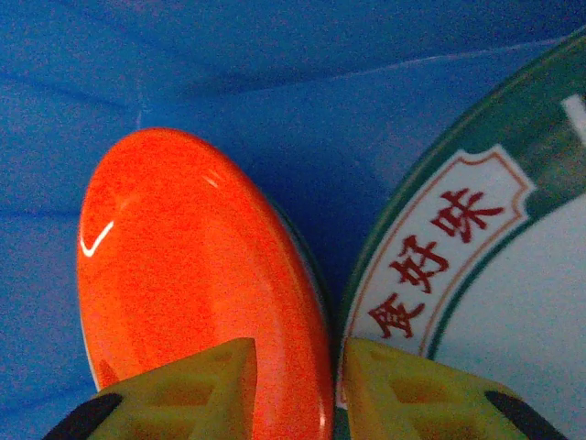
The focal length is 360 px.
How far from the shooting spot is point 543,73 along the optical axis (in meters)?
0.071

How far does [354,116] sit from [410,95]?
20mm

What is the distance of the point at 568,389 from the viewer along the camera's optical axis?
82mm

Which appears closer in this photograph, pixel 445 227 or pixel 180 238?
pixel 445 227

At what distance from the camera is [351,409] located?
0.084 m

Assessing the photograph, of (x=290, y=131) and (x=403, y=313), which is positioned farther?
(x=290, y=131)

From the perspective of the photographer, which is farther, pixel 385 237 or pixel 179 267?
pixel 179 267

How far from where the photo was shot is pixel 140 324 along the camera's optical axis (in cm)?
16.9

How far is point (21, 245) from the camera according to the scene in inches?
6.55

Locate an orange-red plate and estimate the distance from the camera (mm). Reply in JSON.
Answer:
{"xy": [183, 275], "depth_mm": 153}

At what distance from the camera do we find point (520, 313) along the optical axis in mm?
83

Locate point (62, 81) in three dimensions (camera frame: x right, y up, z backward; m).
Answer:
(-0.098, 0.061, -0.151)

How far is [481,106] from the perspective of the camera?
0.253 feet

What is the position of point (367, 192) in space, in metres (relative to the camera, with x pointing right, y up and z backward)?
(0.025, 0.010, -0.121)

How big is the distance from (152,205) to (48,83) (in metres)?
0.071

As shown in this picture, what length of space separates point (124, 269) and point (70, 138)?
2.78 inches

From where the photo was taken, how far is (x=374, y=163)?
0.119m
